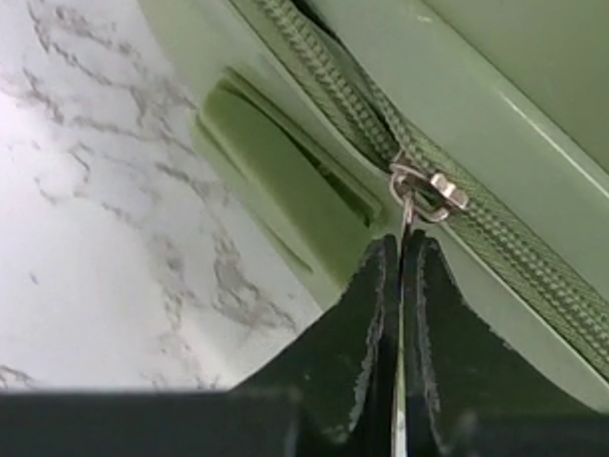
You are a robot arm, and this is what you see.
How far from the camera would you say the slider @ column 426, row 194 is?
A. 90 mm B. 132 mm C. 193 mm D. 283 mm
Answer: B. 132 mm
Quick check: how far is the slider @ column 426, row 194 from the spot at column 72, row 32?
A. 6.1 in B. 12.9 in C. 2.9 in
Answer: A. 6.1 in
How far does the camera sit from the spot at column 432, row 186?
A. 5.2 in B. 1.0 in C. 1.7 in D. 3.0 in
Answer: A. 5.2 in
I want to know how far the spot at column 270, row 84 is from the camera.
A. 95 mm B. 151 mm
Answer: B. 151 mm
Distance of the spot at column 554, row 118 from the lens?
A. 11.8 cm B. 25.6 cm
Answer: A. 11.8 cm
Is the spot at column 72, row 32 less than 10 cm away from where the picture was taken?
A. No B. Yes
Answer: A. No
